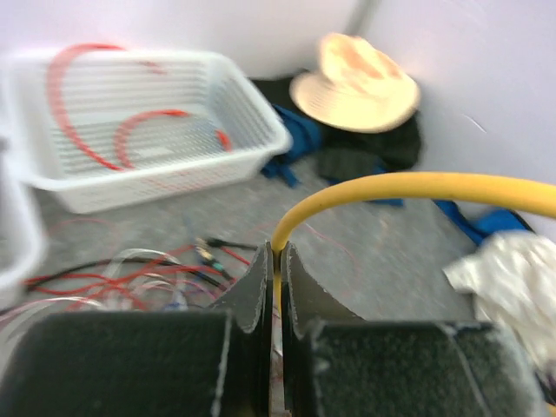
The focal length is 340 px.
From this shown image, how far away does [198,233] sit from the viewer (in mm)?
502

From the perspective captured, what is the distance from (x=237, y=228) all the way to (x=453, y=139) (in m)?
0.51

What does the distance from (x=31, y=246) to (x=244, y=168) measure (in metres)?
0.30

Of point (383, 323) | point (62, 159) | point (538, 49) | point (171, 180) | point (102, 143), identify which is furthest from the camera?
point (538, 49)

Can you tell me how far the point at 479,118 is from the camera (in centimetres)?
67.2

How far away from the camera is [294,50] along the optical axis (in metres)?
0.77

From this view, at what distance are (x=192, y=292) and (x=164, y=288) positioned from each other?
1.36 inches

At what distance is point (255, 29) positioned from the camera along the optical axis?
66.8 centimetres

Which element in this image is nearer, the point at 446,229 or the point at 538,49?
the point at 538,49

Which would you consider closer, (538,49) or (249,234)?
(249,234)

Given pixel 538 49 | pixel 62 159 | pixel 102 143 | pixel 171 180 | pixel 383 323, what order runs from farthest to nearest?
1. pixel 538 49
2. pixel 102 143
3. pixel 62 159
4. pixel 171 180
5. pixel 383 323

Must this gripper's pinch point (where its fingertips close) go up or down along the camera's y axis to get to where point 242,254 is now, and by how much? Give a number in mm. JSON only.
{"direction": "down", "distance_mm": 48}

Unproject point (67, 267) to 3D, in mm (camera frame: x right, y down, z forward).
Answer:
(-262, 70, 410)

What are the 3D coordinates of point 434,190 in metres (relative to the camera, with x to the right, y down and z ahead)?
(0.033, -0.004, 0.074)

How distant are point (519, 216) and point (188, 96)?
681 millimetres

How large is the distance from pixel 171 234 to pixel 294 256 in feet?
1.30

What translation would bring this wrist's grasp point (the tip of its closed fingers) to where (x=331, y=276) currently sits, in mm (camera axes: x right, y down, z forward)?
(77, 86, 381)

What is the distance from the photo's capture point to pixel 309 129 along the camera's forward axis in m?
0.62

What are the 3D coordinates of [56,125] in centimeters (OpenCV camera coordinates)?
(-35.6, -13.2, 52.8)

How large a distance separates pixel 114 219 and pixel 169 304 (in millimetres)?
152

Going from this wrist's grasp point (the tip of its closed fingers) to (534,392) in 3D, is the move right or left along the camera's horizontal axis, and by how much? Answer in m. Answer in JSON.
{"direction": "right", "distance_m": 0.024}

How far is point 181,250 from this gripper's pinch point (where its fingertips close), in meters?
0.35

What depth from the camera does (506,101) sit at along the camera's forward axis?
630 mm

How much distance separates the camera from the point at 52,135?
0.51 m

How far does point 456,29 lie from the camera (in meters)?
0.66

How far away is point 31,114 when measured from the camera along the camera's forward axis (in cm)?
44.6
